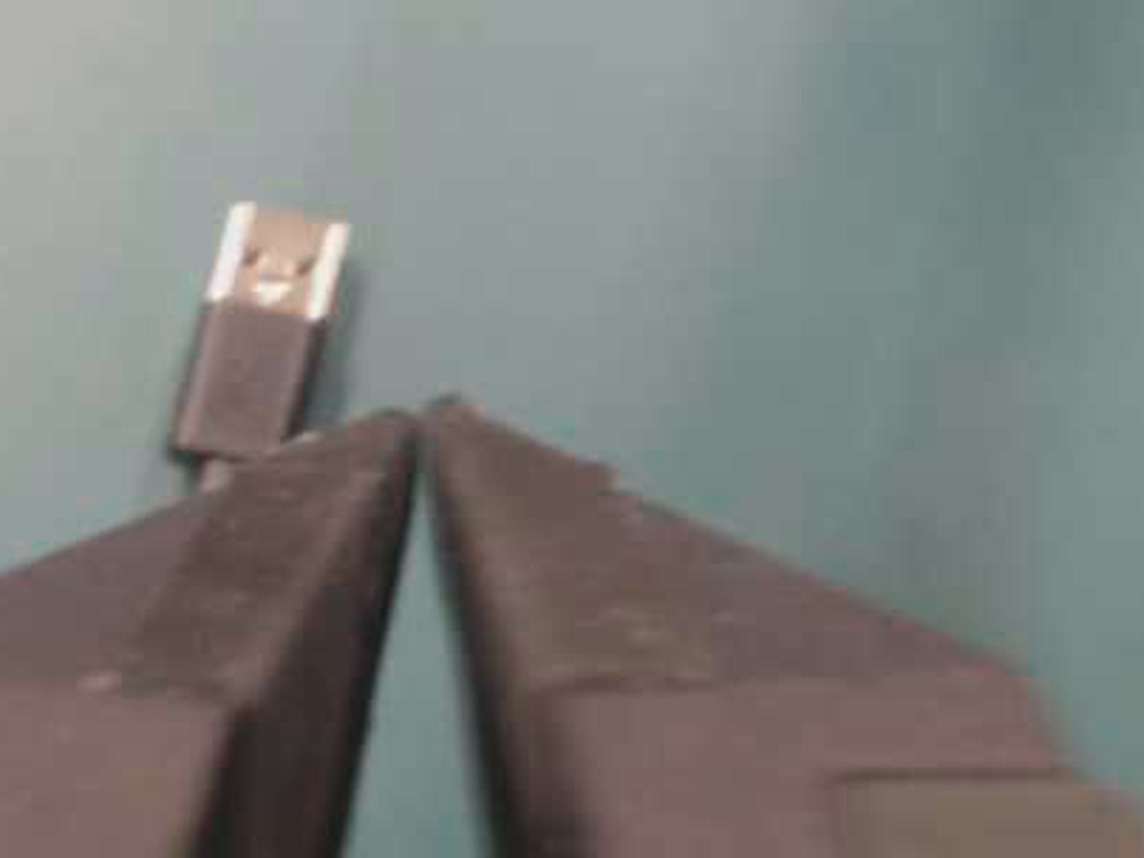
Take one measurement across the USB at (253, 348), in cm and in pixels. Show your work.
Physical size ≈ 1.4 cm
Edge pixels: (196, 334), (325, 367)
Size in the image = √((325 − 196)² + (367 − 334)²) = 133 px
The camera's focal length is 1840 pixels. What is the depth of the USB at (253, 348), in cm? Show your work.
Distance = focal length × physical size ÷ size in the image = 1840 × 1.4 ÷ 133 = 19.4 cm
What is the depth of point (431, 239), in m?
0.21
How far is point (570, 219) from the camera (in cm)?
21.0
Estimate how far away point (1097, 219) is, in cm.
20.9
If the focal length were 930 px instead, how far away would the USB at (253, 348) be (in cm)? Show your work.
Distance = focal length × physical size ÷ size in the image = 930 × 1.4 ÷ 133 = 9.8 cm
